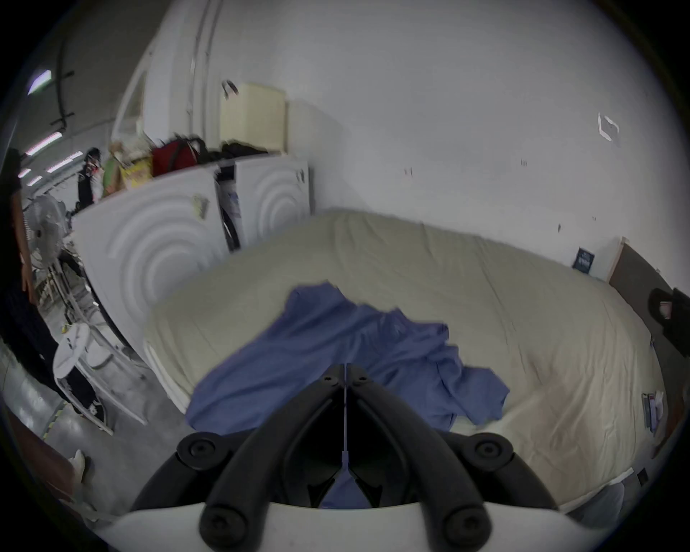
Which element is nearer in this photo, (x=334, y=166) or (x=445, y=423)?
(x=445, y=423)

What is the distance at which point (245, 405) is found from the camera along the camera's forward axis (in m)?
0.25

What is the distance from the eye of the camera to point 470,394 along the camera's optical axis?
10.10 inches

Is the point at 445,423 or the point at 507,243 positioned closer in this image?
the point at 445,423

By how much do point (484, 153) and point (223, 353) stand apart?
132.4cm

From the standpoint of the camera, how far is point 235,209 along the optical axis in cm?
76.8

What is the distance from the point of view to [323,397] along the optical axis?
0.244 ft

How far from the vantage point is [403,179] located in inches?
41.41

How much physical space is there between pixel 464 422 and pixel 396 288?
13.77 inches

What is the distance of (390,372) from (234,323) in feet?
1.09

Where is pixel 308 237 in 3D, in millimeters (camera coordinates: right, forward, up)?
(-146, 789, 156)

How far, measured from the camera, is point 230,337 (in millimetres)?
364

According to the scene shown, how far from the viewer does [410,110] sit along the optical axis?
833mm

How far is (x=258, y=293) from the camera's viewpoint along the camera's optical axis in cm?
48.9

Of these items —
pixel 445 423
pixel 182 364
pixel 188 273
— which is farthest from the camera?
pixel 188 273

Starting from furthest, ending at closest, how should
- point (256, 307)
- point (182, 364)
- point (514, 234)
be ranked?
point (514, 234)
point (256, 307)
point (182, 364)

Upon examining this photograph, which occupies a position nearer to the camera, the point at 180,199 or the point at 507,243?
the point at 180,199

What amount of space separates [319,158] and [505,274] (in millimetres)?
1230

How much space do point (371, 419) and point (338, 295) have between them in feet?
1.31

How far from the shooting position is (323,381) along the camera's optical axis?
0.286 feet

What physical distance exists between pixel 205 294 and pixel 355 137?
1136mm

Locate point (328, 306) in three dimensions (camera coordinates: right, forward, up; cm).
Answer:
(-3.6, 43.0, -6.3)

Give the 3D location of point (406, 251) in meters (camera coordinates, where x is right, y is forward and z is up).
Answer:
(0.219, 0.708, 0.091)
